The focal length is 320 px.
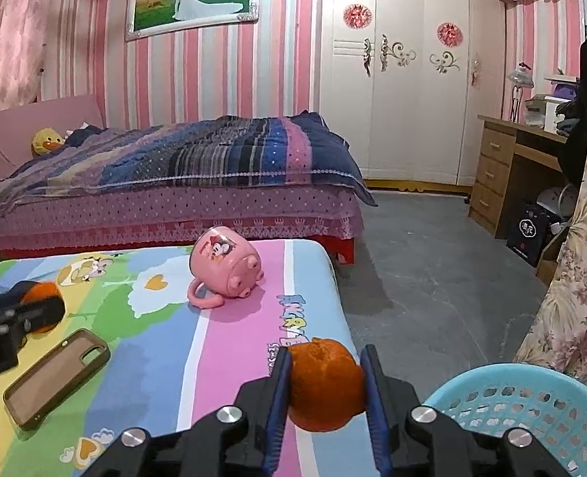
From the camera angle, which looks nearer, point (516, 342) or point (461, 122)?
point (516, 342)

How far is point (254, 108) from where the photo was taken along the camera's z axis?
284.6 cm

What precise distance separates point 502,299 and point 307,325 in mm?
1217

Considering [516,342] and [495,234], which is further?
[495,234]

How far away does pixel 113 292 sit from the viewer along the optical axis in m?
0.408

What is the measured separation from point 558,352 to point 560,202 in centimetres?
127.2

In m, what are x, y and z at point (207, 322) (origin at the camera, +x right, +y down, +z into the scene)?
(-0.101, 0.095, 0.354)

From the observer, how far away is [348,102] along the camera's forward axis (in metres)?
2.255

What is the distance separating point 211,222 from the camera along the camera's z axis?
3.784 feet

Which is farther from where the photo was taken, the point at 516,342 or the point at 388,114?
the point at 388,114

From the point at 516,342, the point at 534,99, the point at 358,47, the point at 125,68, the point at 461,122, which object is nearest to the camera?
the point at 516,342

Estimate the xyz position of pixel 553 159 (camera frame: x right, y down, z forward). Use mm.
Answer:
(1232, -423, 1148)

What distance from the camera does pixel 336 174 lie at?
107.6cm

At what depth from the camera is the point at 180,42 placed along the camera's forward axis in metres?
2.527

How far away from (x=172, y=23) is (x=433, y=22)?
2305 millimetres

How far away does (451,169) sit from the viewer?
2.443 meters

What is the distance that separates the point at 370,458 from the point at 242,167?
1021 millimetres

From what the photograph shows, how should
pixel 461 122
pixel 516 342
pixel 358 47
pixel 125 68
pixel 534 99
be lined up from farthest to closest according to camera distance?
pixel 125 68, pixel 461 122, pixel 358 47, pixel 534 99, pixel 516 342

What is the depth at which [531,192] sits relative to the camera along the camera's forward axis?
1.548 m

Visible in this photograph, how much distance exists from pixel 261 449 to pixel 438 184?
2766 millimetres

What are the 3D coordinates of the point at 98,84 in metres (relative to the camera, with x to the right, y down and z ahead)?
(-2.046, -1.631, 2.627)

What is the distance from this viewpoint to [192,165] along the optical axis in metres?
1.115

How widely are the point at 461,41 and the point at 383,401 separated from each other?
2.846 m
